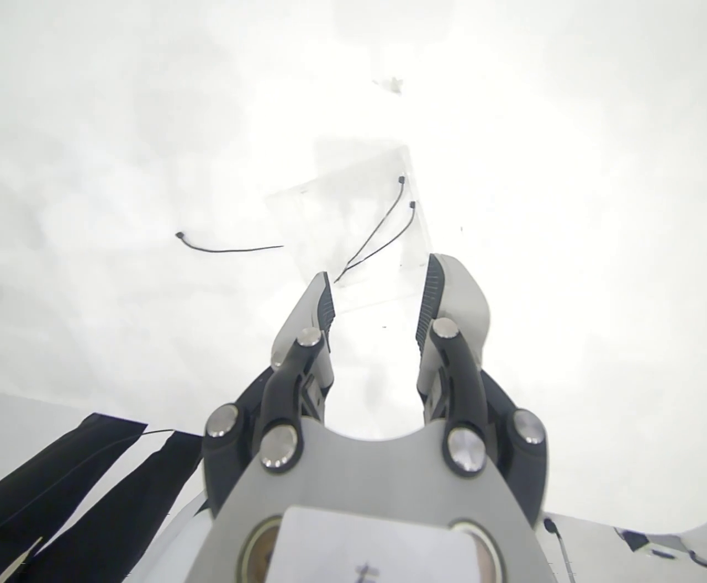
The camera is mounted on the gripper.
* **lens-to-pixel <274, 388> distance:** 7.0 centimetres
* **range to pixel <405, 244>:** 20.0 centimetres
* **estimated depth of pixel <138, 203>:** 20.4 centimetres
* **nearer item, pixel <280, 424> vs pixel <649, 194>:** pixel <280, 424>
* **larger camera distance pixel <172, 379> or pixel <316, 237>:** pixel <172, 379>
